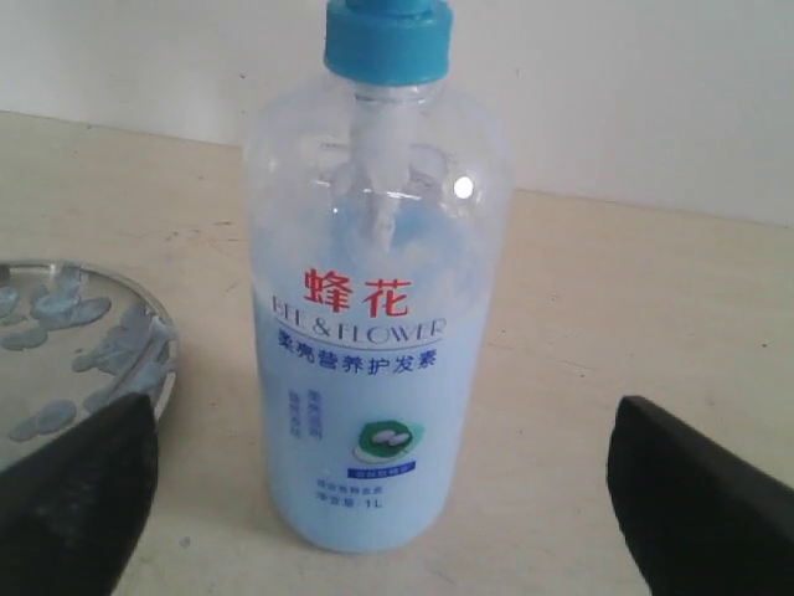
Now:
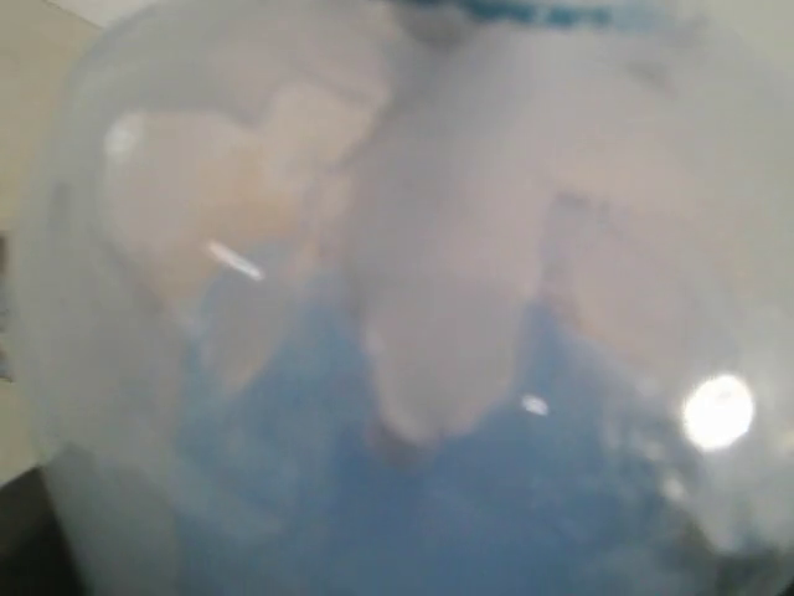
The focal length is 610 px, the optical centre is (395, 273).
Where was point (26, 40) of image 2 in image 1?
out of view
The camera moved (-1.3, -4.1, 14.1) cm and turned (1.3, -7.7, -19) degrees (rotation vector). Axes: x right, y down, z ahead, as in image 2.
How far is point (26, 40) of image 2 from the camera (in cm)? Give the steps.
In image 1: out of view, so can't triangulate
Estimated depth ~ 43.9 cm
